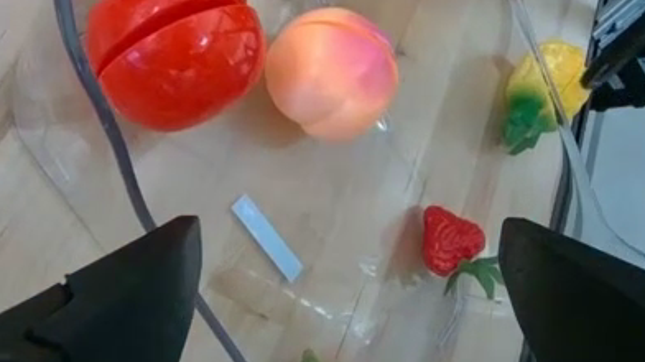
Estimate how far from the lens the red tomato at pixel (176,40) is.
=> 5.8 in from the camera.
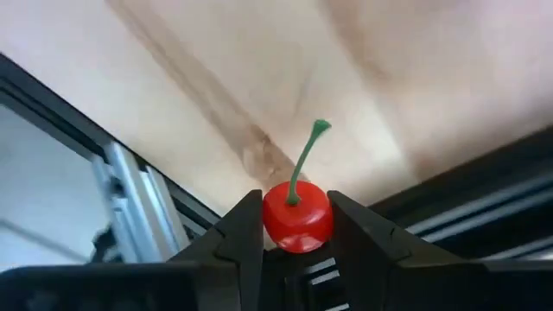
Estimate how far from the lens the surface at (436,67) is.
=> 4.2 in from the camera.
